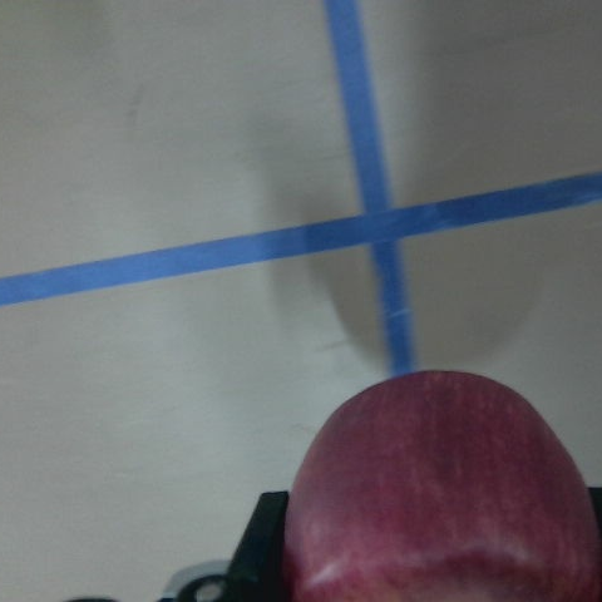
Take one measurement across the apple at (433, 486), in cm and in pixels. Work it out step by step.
Actual size ~ 7.1 cm
Endpoints: (294, 486), (585, 486)
Size in pixels = 585 - 294 = 291 px
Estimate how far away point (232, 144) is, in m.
0.18
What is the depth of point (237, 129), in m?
0.18
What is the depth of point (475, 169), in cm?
18.6
